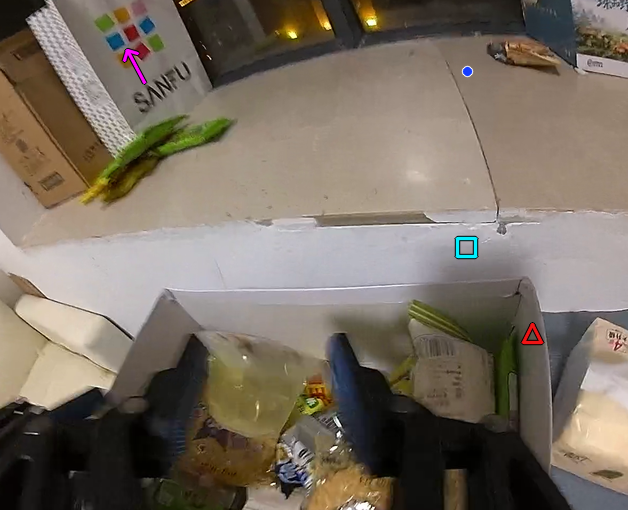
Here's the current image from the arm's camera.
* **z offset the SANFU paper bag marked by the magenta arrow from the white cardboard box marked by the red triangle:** 13.0 inches
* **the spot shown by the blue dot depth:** 14.4 inches
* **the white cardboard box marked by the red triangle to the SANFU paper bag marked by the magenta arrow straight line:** 29.5 inches
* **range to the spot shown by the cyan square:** 8.9 inches
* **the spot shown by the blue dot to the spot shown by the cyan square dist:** 11.8 inches
